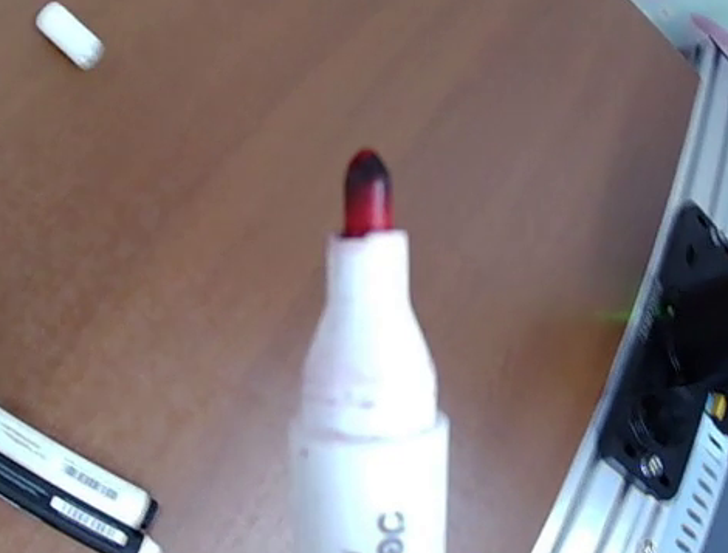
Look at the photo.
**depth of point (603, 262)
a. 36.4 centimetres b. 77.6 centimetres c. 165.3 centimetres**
a.

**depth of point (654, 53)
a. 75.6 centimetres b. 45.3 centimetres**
b.

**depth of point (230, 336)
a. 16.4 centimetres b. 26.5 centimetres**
b.

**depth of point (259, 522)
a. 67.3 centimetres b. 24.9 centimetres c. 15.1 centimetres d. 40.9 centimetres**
b.

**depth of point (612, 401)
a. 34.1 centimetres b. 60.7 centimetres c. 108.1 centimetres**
a.

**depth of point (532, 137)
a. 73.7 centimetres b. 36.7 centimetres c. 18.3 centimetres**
b.

